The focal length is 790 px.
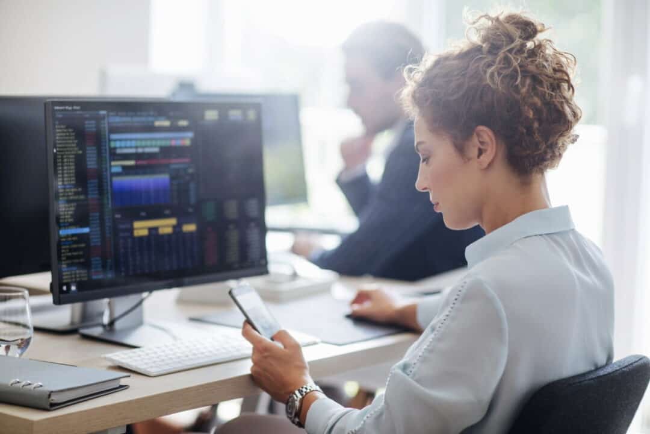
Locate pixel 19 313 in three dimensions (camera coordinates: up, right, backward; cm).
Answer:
(-16, -51, -131)

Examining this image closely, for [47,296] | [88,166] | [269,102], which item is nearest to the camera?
[88,166]

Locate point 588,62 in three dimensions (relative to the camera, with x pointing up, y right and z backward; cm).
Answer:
(57, 97, -292)

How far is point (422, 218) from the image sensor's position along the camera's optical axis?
2.40 m

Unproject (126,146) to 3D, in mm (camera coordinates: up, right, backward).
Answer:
(136, -386, -1538)

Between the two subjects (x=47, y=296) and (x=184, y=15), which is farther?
(x=184, y=15)

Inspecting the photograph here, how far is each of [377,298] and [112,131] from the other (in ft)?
2.24

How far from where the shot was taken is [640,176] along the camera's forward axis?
262cm

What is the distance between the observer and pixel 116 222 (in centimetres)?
153

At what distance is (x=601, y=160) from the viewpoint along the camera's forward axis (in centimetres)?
282

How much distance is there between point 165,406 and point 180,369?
12 centimetres

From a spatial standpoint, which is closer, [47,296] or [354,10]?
[47,296]

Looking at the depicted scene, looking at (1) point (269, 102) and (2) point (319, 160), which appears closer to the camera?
(1) point (269, 102)

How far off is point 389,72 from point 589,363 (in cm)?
168

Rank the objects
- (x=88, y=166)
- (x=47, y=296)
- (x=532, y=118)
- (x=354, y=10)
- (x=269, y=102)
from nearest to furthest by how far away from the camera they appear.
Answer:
(x=532, y=118) < (x=88, y=166) < (x=47, y=296) < (x=269, y=102) < (x=354, y=10)

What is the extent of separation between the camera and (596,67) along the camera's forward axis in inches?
114

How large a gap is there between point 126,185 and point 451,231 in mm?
1188

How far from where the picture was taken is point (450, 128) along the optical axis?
3.80 ft

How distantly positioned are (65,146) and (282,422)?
2.27 ft

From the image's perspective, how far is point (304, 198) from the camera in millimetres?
2477

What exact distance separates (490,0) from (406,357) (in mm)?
2577

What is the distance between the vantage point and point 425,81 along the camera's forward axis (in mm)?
1198

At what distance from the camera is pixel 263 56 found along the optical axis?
4258 millimetres
